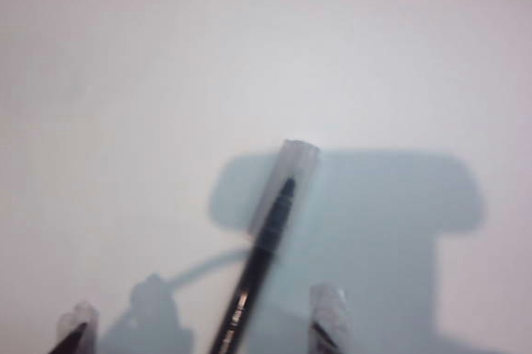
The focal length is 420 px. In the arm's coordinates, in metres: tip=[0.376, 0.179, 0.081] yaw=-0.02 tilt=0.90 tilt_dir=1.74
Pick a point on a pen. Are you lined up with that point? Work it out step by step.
Pen: pixel (258, 261)
Going straight down, the gripper lands at: (242, 325)
Gap right in the image ≈ 0.006 m
Gap up in the image ≈ 0.019 m
Image right, in the arm's axes = (cos(yaw), sin(yaw)) = (cos(-0.02), sin(-0.02)) = (1.000, -0.020)
Image up, in the arm's axes = (-sin(yaw), cos(yaw)) = (0.020, 1.000)
Move = gap right × image right + gap up × image up = 0.006 × (1.000, -0.020) + 0.019 × (0.020, 1.000) = (0.006, 0.019) m
Goal = tip + move = (0.376, 0.179) + (0.006, 0.019) = (0.382, 0.198) m
Distance to move = √(0.006² + 0.019²) = 0.01992 m
Lined up (within 0.02 m)? 0.01992 < 0.02, so yes
